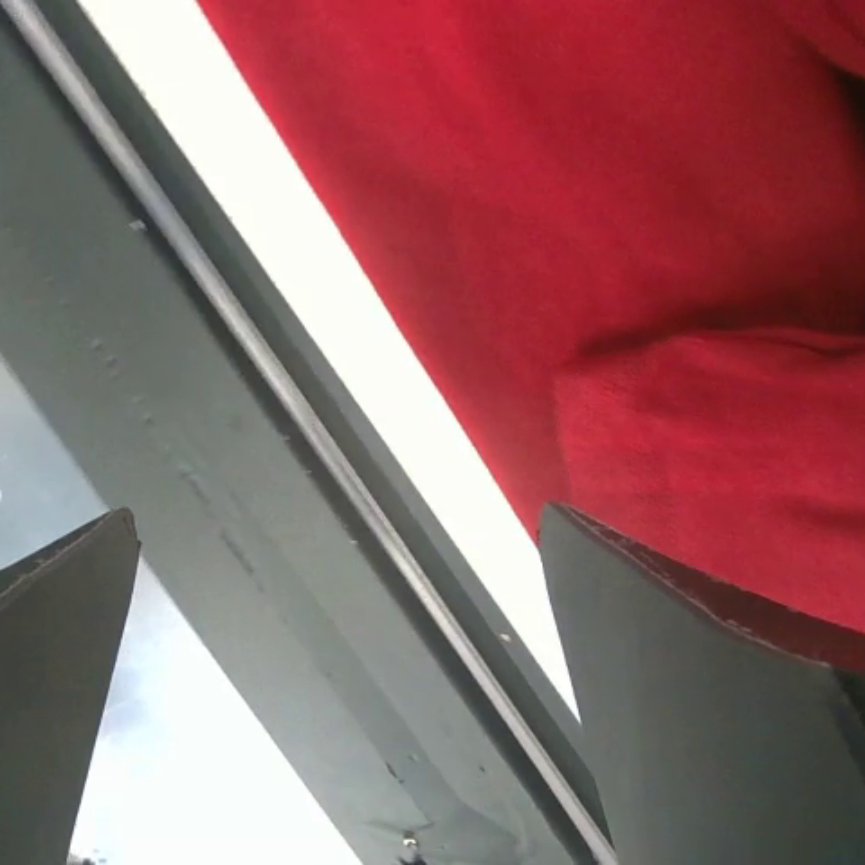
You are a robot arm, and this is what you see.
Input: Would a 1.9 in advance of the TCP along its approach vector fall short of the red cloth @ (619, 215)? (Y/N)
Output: Y
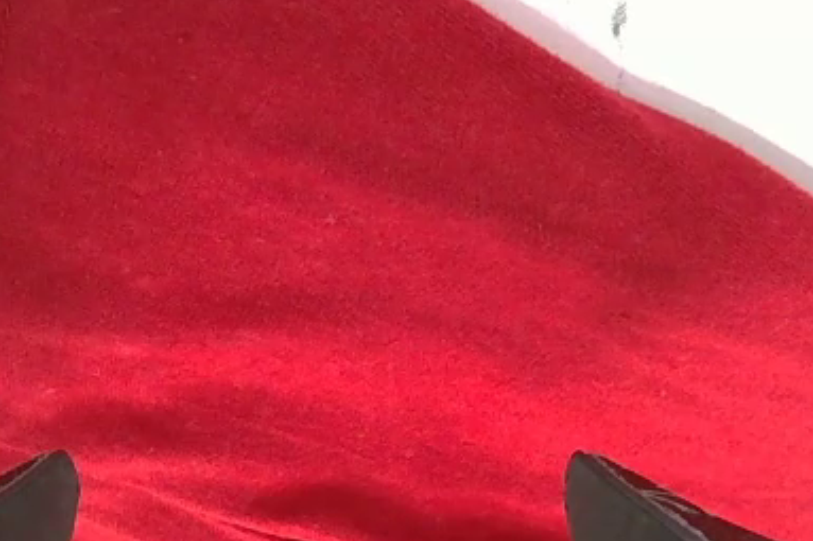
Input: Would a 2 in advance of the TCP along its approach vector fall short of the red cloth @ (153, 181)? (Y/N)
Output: N
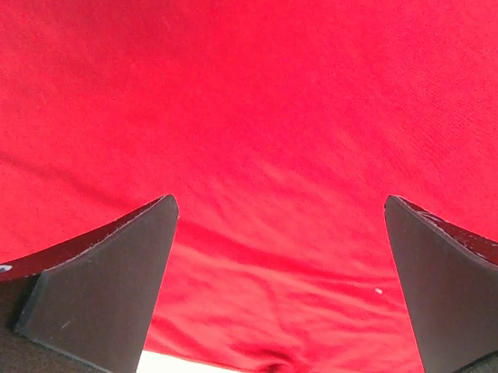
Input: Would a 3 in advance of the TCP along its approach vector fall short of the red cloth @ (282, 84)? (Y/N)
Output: Y
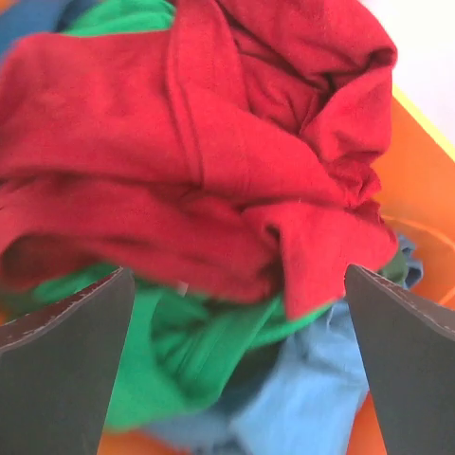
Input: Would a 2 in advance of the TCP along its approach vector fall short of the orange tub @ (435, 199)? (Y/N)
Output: Y
